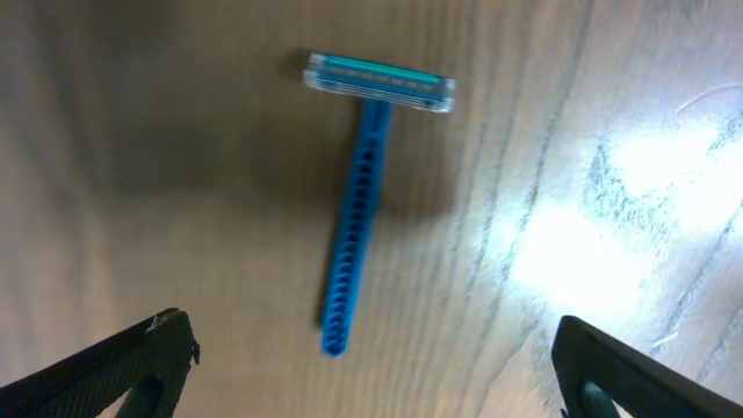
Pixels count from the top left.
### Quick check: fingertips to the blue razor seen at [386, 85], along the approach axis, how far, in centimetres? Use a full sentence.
To be level with the blue razor, the gripper must still advance 4.6 centimeters.

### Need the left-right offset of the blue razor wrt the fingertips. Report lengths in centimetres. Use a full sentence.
The off-center distance of the blue razor from the gripper centerline is 0.5 centimeters to the right.

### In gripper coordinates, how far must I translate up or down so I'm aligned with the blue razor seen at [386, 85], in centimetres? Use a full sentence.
For the arm to point straight at the blue razor seen at [386, 85], its up/down shift in the gripper frame is 5.7 centimeters up.

